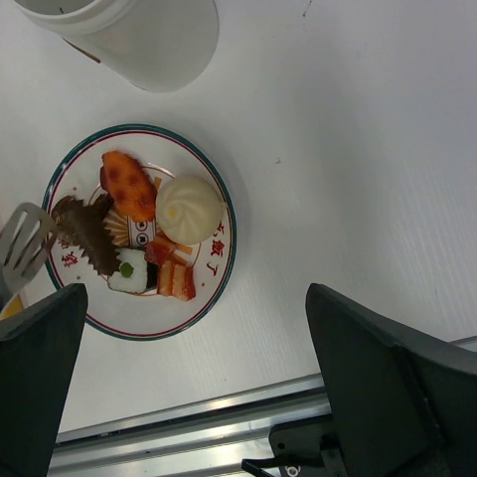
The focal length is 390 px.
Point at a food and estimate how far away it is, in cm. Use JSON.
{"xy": [190, 208], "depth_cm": 31.8}
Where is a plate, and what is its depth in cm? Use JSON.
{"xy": [146, 317], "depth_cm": 37.1}
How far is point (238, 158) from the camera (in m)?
0.35
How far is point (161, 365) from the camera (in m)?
0.39
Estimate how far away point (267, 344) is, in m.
0.35
